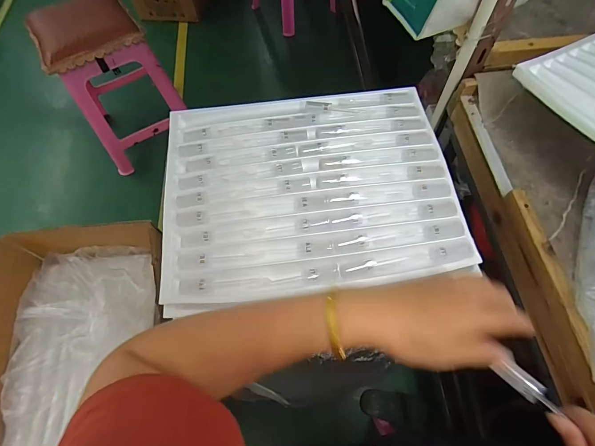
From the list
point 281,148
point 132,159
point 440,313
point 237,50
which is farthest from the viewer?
point 237,50

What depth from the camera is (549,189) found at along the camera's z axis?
518mm

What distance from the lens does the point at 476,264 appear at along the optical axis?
0.424m

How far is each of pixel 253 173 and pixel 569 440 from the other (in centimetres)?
42.0

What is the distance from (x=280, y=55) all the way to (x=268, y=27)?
0.212 m

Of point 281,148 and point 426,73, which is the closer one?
point 281,148

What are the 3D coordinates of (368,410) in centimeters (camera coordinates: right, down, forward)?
(19.4, 51.5, 94.0)

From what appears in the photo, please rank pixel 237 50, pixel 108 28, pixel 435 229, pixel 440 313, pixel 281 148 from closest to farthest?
pixel 440 313, pixel 435 229, pixel 281 148, pixel 108 28, pixel 237 50

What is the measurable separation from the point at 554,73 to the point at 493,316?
0.425 m

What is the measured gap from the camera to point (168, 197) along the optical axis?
0.464 meters

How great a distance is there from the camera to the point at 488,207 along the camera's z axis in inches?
21.66

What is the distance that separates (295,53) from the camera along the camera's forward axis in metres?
1.631

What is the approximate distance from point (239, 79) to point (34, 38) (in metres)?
0.795

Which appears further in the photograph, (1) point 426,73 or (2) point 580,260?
(1) point 426,73

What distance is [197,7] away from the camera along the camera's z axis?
1.672 m

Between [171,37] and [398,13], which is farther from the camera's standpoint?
[171,37]

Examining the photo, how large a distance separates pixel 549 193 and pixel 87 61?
1.181 m

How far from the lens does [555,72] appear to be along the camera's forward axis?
49.7 centimetres

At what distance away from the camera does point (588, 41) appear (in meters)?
0.532

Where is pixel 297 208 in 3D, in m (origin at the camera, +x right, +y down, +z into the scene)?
(0.001, -0.019, 0.448)

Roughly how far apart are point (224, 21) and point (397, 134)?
163.4cm

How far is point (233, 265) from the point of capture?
42.6 cm

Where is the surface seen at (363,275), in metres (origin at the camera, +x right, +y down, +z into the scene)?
(0.081, 0.065, 0.421)
